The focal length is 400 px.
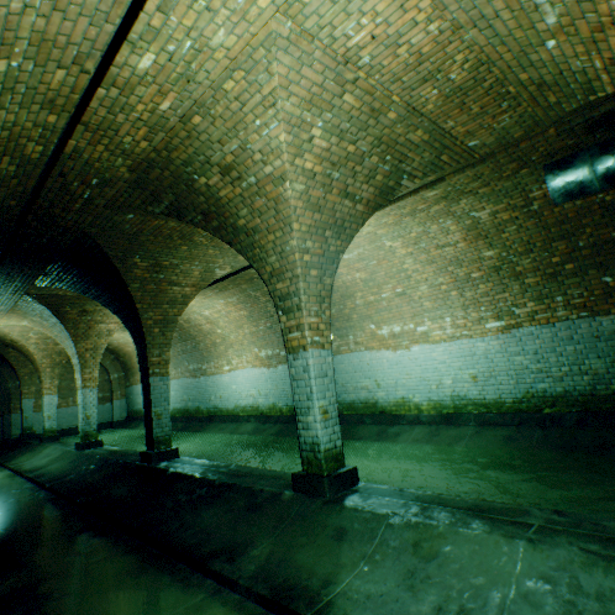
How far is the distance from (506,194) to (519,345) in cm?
302

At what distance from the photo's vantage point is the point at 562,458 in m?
6.64

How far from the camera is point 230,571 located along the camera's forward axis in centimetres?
404

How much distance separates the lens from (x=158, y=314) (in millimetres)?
8795

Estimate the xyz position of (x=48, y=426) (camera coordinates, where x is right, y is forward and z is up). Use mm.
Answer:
(-10342, 15388, -4738)

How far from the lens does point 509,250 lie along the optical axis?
7.92 metres

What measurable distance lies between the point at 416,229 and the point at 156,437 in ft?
23.5

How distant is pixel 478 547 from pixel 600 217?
19.9 ft

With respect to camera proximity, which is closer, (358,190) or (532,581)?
(532,581)

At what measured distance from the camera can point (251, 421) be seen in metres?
14.0

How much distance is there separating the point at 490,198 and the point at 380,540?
600 centimetres

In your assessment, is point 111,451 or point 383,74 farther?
point 111,451

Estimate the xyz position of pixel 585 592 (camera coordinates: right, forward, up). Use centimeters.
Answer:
(188, 280, -193)

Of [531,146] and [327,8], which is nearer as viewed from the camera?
[327,8]

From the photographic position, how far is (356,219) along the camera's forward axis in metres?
5.70

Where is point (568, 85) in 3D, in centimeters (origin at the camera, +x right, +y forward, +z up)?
(282, 437, 241)

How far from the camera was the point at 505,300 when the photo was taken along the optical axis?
827 cm

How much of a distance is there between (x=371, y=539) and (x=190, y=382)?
14.4m

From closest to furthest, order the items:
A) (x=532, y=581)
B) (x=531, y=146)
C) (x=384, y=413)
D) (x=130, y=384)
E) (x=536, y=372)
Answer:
(x=532, y=581) < (x=531, y=146) < (x=536, y=372) < (x=384, y=413) < (x=130, y=384)

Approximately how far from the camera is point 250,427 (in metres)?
13.5

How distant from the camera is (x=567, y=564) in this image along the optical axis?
9.82 ft

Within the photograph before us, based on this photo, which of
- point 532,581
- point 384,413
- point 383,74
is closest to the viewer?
point 532,581

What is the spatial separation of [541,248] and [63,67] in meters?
7.85
